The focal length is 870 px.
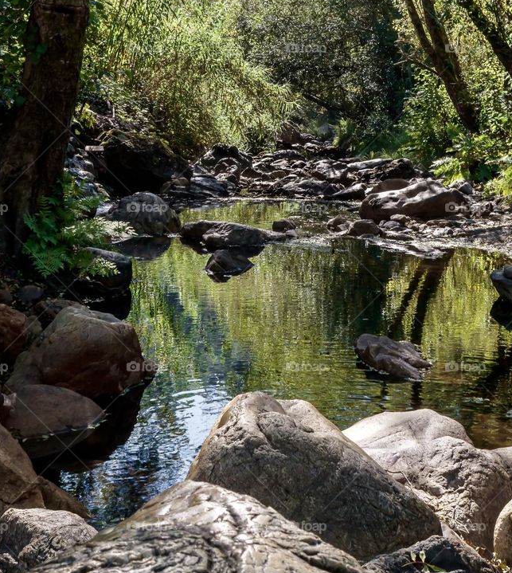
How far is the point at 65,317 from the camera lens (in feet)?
24.3

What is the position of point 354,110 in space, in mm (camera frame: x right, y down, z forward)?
(3720, -6630, 32309)

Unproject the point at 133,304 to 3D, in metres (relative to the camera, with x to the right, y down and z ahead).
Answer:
(-1.47, 0.22, 10.55)

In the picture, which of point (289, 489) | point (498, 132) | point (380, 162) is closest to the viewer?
point (289, 489)

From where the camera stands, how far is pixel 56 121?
9220mm

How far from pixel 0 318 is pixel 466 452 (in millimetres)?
4033

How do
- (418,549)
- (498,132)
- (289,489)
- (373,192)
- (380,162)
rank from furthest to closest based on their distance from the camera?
(380,162) > (373,192) > (498,132) > (289,489) > (418,549)

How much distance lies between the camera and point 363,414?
7007 millimetres

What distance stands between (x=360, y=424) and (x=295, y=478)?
189 cm

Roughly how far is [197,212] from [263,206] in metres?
1.97

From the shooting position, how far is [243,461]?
14.7ft

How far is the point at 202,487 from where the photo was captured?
2.66 m

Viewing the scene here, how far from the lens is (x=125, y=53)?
19.6 metres

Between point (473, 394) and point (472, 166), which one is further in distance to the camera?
point (472, 166)

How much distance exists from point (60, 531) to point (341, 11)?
3034cm

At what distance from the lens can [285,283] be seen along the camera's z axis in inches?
464

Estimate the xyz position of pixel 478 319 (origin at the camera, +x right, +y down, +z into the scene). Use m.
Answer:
(2.59, 0.39, 10.04)

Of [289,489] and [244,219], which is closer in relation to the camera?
[289,489]

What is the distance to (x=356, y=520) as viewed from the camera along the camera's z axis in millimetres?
4351

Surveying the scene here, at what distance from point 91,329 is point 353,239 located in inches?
338

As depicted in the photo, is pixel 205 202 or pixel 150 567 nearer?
pixel 150 567

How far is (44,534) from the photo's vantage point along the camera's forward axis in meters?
3.57

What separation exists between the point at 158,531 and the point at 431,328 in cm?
769
